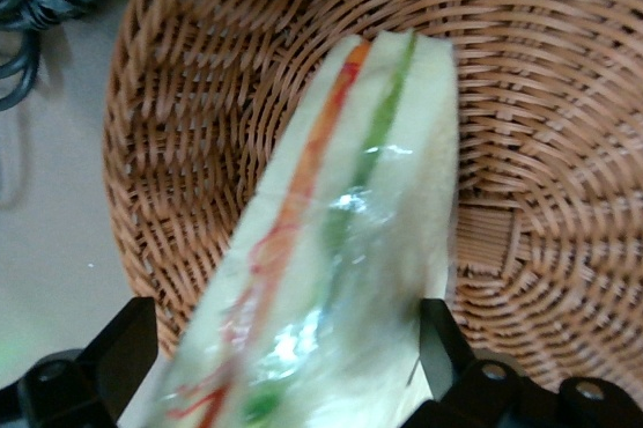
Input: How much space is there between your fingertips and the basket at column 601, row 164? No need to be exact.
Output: My estimate: 5 in.
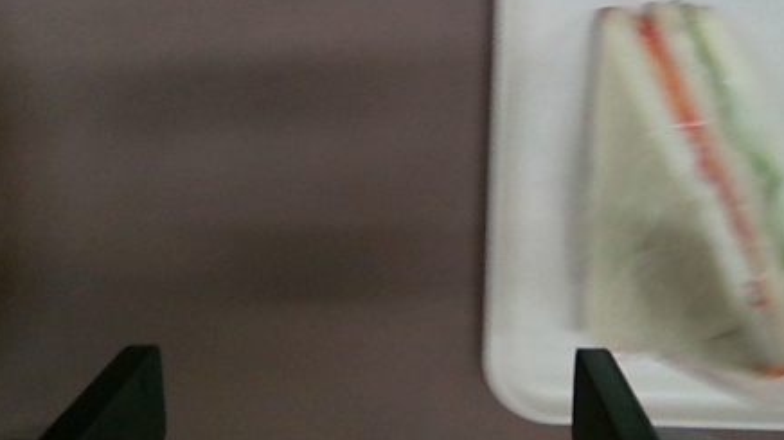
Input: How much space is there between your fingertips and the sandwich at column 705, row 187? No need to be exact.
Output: My estimate: 8 in.
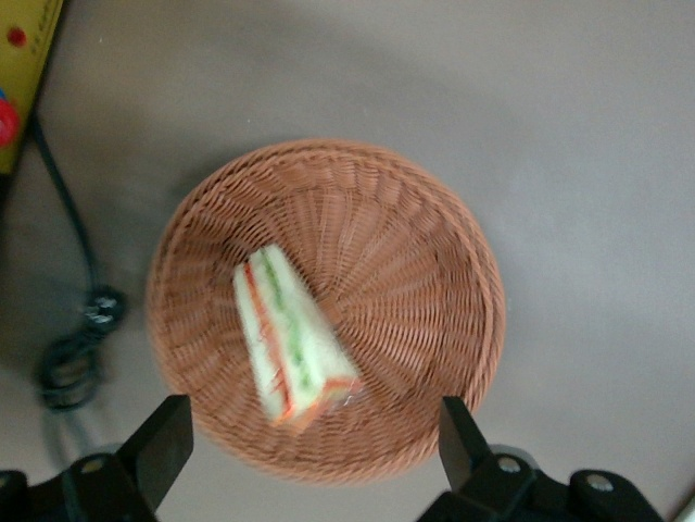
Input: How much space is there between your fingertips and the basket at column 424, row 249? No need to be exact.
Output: My estimate: 9 in.
